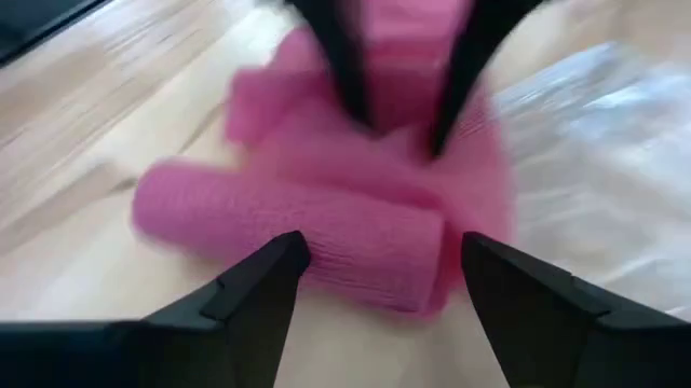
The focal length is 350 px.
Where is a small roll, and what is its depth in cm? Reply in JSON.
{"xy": [214, 210], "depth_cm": 11.8}
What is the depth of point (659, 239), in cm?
13.7
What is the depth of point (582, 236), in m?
0.138
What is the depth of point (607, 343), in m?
0.054
